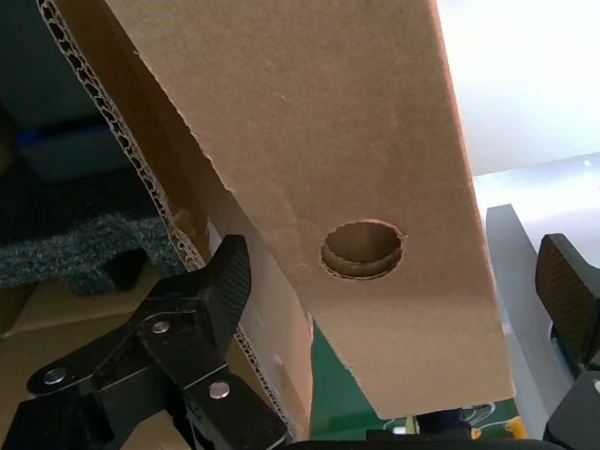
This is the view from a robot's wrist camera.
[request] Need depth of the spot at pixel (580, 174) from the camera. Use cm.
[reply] 76.8 cm
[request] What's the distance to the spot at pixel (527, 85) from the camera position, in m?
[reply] 0.347 m
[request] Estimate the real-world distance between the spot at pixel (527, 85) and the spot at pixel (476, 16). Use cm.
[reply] 7.7 cm
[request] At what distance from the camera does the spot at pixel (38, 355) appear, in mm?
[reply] 399 mm
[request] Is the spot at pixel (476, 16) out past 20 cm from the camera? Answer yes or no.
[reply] Yes
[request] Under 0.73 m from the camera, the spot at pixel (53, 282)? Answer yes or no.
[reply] Yes
